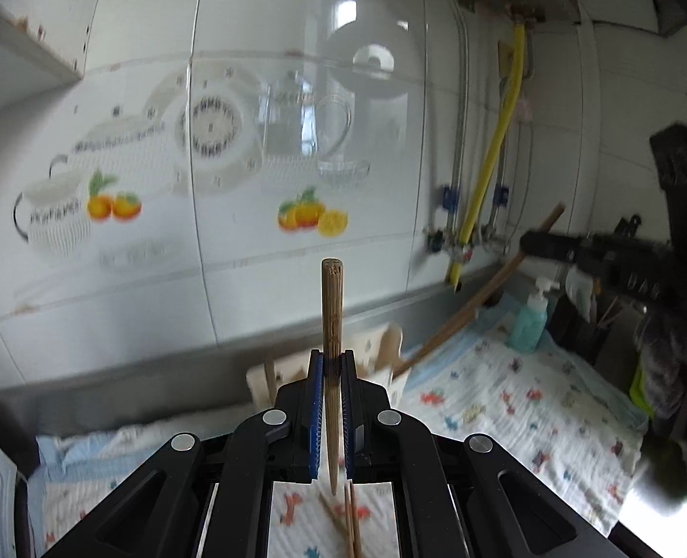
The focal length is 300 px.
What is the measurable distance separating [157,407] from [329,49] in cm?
52.3

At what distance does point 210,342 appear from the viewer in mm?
366

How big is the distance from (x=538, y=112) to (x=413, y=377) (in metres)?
0.62

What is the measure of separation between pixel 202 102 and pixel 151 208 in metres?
0.13

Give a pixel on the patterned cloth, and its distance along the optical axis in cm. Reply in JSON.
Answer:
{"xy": [499, 406], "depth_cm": 41.3}

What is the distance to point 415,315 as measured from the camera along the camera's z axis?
52.8 centimetres

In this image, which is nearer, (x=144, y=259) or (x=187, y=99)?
(x=187, y=99)

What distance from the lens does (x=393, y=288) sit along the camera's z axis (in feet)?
1.67

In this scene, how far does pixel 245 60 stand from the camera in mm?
247

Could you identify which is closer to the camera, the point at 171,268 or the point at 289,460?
the point at 289,460

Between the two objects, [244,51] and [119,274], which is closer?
[244,51]

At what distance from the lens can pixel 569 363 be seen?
0.49m

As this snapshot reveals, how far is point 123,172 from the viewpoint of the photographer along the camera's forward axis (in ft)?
0.76

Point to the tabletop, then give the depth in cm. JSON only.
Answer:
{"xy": [523, 396], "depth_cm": 42.6}

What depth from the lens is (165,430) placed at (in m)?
0.31

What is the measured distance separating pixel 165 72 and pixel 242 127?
11.4cm

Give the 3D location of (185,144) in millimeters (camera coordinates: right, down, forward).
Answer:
(-164, -143, 257)

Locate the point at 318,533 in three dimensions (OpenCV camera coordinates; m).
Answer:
(-0.024, 0.284, 0.241)

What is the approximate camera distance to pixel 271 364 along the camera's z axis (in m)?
0.30
